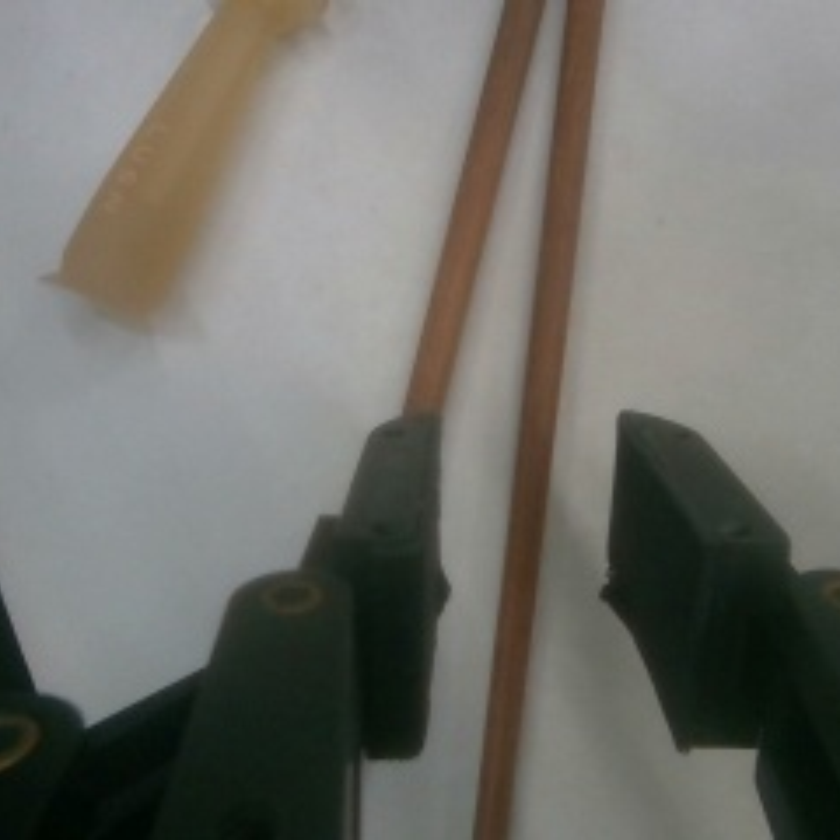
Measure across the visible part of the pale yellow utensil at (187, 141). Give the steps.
Real span ≈ 1.7 cm
Opposite edges: (146, 119), (229, 164)
Span in the image = √((229 - 146)² + (164 - 119)²) = 94 px
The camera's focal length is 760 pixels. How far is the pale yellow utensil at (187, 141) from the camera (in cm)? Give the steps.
Depth = focal length × real span / span in the image = 760 × 1.7 / 94 = 13.7 cm
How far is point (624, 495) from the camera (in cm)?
9.7
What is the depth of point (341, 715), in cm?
5.6
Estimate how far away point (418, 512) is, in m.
0.08
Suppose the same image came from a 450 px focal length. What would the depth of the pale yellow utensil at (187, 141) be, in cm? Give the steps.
Depth = focal length × real span / span in the image = 450 × 1.7 / 94 = 8.1 cm
